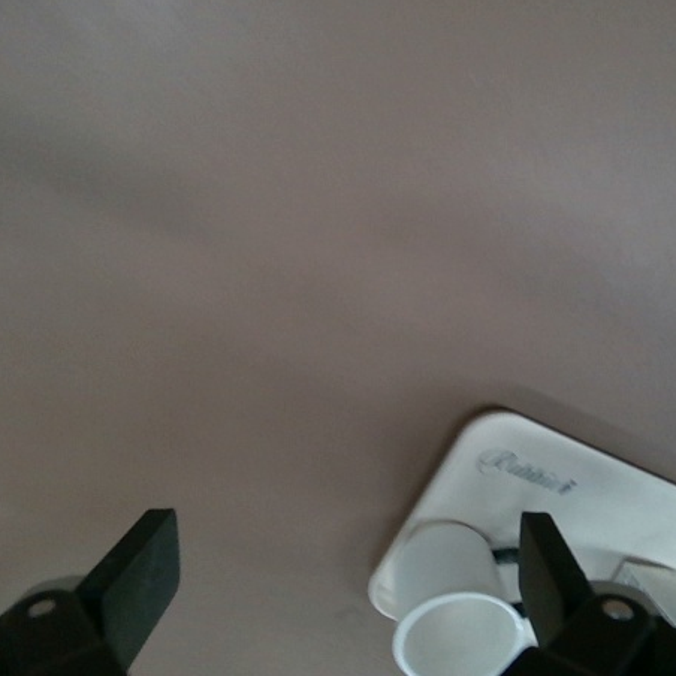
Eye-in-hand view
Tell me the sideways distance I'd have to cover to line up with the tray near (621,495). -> It comes to 21 centimetres to the right.
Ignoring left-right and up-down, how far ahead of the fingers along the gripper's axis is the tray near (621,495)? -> 32 centimetres.
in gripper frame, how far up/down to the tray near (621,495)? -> Move the gripper 11 centimetres down.
